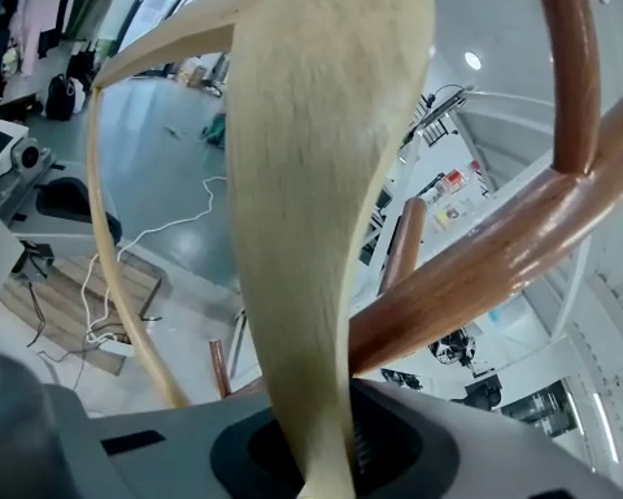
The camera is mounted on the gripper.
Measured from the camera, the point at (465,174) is 43 centimetres away.
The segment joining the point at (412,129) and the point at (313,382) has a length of 84 centimetres.
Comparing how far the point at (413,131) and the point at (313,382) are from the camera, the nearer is the point at (313,382).
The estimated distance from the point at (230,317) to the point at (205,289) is 31 centimetres.
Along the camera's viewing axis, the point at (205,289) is 134 centimetres out.
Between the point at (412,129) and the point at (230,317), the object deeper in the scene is the point at (230,317).
